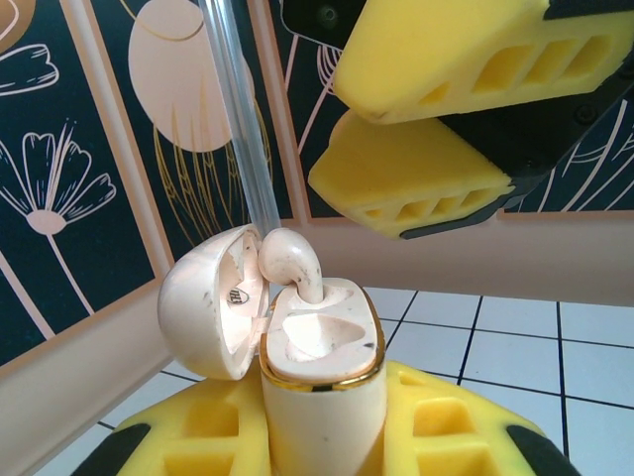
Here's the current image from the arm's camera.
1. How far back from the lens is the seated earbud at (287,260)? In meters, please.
About 0.089 meters from the camera.
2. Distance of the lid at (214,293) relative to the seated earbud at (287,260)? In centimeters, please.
About 2.1 centimeters.
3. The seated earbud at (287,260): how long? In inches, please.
0.7 inches, roughly.
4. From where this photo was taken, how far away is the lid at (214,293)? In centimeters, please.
Maybe 7.4 centimeters.
